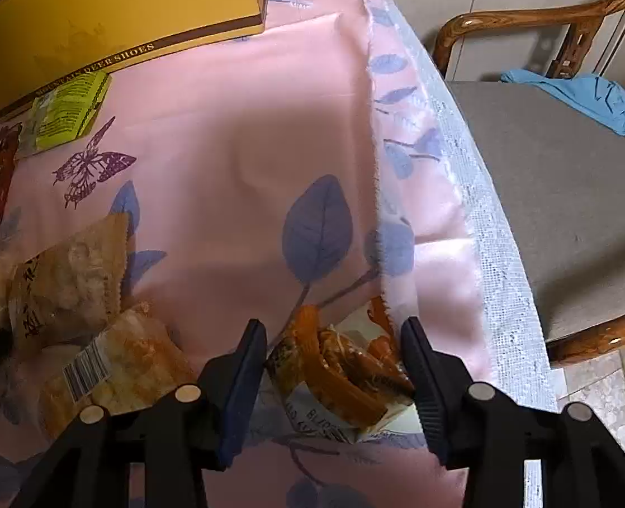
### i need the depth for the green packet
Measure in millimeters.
201 mm, roughly.

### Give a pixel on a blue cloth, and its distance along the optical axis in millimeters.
(592,99), 465 mm

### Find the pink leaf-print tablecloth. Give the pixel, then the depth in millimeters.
(240,155), 179 mm

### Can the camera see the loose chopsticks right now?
no

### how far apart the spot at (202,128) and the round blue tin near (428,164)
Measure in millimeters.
I can't find the round blue tin in this picture.

